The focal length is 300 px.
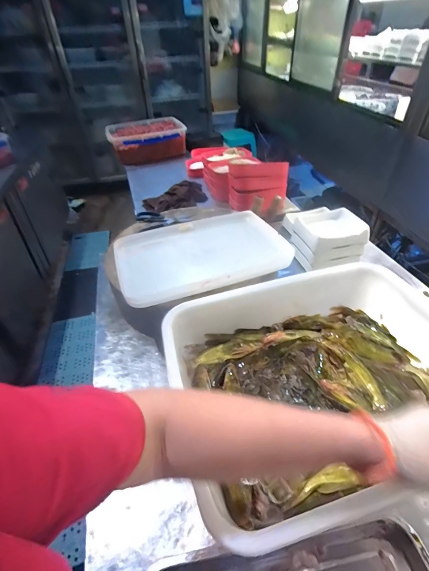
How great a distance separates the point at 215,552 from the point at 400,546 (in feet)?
0.750

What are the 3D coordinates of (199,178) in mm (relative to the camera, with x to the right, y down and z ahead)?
(-64, -448, 1273)

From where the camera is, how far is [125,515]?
71.1 centimetres

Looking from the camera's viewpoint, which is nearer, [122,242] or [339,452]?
[339,452]

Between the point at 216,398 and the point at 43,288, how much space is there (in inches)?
66.36

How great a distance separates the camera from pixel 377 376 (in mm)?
525

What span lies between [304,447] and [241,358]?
28.7 cm

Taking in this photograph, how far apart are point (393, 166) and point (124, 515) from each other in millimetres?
1606

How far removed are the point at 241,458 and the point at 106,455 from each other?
125 mm

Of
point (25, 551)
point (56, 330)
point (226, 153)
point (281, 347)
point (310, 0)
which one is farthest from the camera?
point (310, 0)

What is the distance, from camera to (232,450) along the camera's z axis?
27.3 cm

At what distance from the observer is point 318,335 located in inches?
23.52

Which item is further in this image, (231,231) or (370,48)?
(370,48)

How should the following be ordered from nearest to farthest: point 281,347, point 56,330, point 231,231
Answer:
1. point 281,347
2. point 231,231
3. point 56,330

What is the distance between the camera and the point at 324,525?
297 mm

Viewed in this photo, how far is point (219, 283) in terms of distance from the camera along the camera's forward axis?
0.580m

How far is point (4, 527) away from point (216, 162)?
120.2cm

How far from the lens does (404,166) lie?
129.9cm

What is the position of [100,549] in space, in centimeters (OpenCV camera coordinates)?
(-25.2, 58.7, 67.4)

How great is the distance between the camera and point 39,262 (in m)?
1.603

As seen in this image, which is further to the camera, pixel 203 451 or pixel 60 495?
pixel 203 451

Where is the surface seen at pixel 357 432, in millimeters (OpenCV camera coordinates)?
(128, 131, 272)

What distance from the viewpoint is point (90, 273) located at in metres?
2.073
